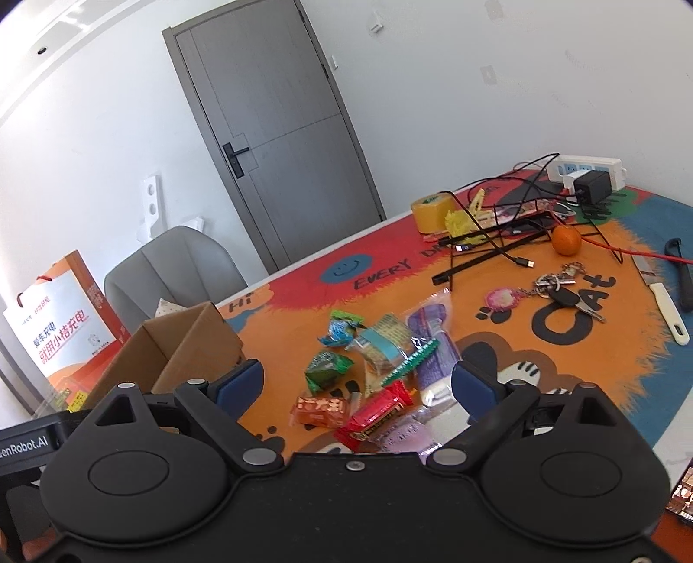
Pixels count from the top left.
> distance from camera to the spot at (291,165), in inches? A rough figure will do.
75 in.
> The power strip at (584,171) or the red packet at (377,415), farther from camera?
The power strip.
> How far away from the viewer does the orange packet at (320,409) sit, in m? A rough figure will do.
0.27 m.
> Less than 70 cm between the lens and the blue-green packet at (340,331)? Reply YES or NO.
YES.
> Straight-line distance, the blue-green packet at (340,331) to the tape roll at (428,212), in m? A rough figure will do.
0.28 m.
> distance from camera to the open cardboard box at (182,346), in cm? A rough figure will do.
30 cm.
